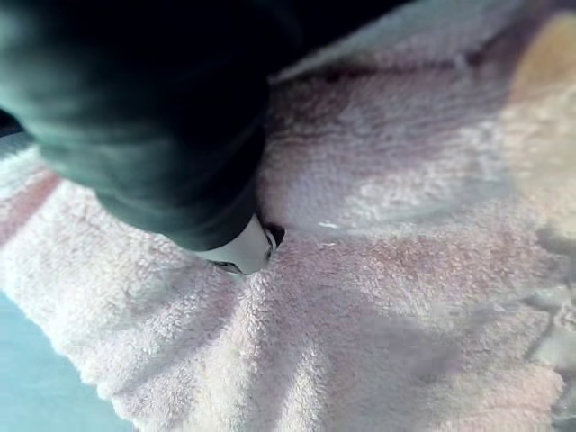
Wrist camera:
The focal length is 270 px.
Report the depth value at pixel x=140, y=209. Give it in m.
0.076 m

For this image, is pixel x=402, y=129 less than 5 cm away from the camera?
No

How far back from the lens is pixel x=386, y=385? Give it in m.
0.129 m

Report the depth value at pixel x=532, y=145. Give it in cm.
8.4 cm

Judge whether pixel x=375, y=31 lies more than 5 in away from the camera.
No

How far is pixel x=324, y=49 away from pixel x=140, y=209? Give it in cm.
7.1 cm

